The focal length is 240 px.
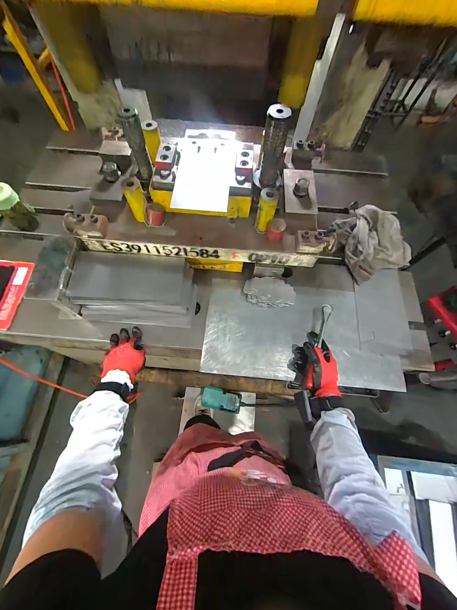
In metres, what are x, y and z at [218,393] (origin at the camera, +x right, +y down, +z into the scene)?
(-0.050, 0.459, 1.253)

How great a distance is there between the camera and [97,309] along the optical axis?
0.612 metres

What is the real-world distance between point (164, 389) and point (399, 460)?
3.522ft

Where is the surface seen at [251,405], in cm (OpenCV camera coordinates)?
(13.0, 55.5, 133.9)

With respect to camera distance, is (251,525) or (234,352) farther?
(234,352)

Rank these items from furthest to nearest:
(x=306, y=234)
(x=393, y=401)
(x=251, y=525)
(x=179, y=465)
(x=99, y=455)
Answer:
(x=393, y=401) > (x=306, y=234) > (x=179, y=465) > (x=99, y=455) > (x=251, y=525)

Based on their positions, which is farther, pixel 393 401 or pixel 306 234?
pixel 393 401

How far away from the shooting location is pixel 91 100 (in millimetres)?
830

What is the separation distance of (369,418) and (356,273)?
4.521 feet

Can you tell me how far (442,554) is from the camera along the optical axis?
3.240ft

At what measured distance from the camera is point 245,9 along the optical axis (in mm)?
146

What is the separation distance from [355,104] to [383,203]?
1.220 ft

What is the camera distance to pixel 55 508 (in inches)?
11.14

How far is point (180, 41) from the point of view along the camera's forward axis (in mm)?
322

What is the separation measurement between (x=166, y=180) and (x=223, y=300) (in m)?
0.322

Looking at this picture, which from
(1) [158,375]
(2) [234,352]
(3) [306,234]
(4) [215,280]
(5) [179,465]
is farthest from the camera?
(1) [158,375]

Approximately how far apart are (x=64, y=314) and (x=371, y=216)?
0.908 meters

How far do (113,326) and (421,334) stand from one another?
81.1 centimetres

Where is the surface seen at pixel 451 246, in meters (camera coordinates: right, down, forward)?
(2.001, -0.520, 2.162)

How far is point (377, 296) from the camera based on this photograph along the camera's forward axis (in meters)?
0.670

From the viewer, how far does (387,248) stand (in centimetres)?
71.6

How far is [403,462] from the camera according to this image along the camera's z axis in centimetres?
81.2

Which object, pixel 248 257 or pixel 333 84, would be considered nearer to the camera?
pixel 248 257
